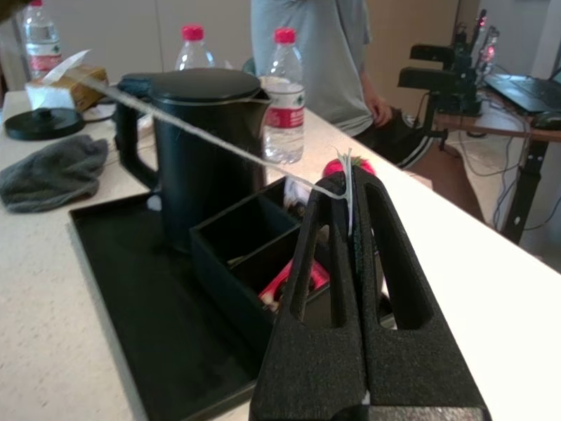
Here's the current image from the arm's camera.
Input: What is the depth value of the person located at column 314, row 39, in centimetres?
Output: Measured from the camera, the person located at column 314, row 39 is 107.1 centimetres away.
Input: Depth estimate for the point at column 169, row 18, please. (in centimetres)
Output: Along the camera's viewing axis, the point at column 169, row 18 is 211.3 centimetres out.
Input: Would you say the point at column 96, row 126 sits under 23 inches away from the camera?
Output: no
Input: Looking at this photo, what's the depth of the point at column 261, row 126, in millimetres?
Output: The range from the camera to the point at column 261, row 126 is 506 millimetres.
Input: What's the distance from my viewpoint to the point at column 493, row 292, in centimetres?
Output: The distance between the lens and the point at column 493, row 292 is 47.3 centimetres.
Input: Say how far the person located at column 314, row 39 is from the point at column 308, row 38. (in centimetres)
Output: The direct distance between the person located at column 314, row 39 and the point at column 308, row 38 works out to 1.6 centimetres.
